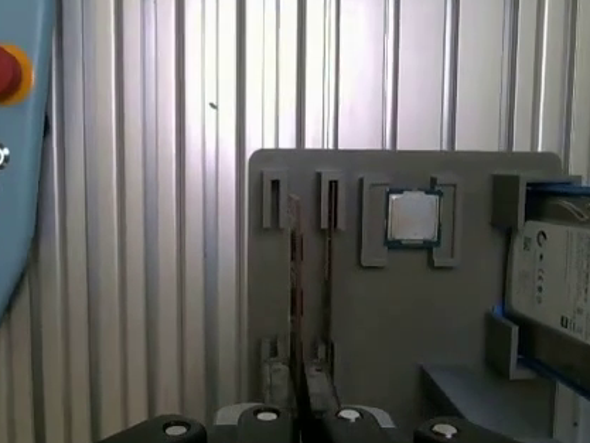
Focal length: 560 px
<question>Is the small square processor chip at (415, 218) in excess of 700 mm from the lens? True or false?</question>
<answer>false</answer>
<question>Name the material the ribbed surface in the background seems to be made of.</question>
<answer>Metal, probably aluminium</answer>
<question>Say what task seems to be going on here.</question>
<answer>Robotic handling of computer parts</answer>
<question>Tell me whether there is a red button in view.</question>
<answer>Yes, at the upper left</answer>
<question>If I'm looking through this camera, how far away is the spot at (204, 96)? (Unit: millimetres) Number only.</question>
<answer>363</answer>
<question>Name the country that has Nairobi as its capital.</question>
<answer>Nairobi is the capital of Kenya.</answer>
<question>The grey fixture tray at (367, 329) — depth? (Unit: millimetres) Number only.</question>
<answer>375</answer>
